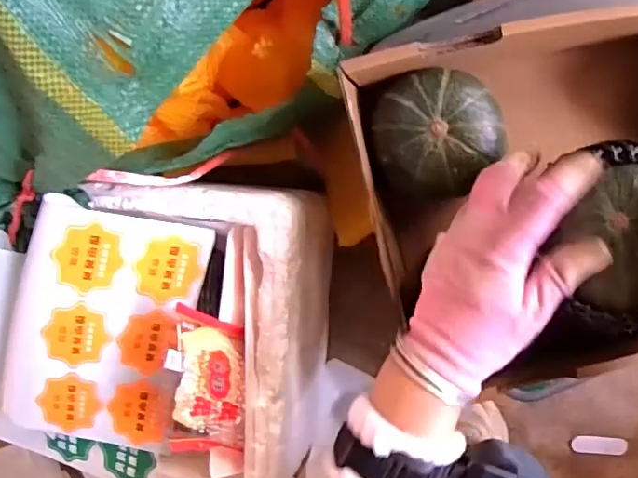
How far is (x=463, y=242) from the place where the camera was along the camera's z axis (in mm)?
318

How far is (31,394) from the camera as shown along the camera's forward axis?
16.70 inches

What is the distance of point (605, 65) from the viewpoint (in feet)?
1.302

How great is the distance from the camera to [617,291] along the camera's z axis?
0.304 metres

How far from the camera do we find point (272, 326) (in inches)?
17.02

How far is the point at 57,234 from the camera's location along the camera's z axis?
383mm

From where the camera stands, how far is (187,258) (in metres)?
0.449

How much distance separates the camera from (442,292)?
31.9 centimetres

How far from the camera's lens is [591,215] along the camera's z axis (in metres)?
0.310
